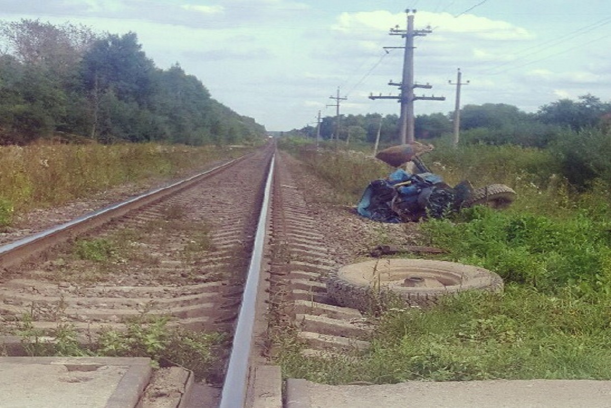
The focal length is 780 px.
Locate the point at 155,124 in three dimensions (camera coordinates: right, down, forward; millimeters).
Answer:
(-8964, -4764, 46594)

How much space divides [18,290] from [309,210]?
27.9 ft

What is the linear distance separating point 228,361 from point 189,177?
21.3m

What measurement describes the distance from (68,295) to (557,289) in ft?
13.7

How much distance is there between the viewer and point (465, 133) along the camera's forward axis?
57.1 meters

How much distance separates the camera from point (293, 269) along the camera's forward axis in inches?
299

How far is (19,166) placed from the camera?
1575 centimetres

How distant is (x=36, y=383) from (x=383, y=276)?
12.3ft

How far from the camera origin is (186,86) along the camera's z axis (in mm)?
68938

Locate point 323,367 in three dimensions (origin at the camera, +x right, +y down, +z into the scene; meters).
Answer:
(0.10, 0.93, 4.43)

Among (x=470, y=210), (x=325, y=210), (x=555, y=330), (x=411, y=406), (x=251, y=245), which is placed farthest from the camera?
(x=325, y=210)

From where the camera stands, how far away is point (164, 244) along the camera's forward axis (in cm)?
959

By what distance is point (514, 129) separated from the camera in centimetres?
4834

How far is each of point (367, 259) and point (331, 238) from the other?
2.07 meters

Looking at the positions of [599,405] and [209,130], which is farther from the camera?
[209,130]

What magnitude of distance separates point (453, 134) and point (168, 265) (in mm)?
40372

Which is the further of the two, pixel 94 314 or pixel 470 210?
pixel 470 210

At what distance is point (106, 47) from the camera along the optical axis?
42.3 metres

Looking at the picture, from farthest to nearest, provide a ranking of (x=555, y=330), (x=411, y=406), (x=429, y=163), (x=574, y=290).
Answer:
(x=429, y=163) → (x=574, y=290) → (x=555, y=330) → (x=411, y=406)

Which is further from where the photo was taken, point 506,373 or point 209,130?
point 209,130

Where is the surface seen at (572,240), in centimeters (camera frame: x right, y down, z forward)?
(312, 43, 911)

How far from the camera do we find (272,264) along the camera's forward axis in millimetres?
7641

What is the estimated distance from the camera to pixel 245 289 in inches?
235
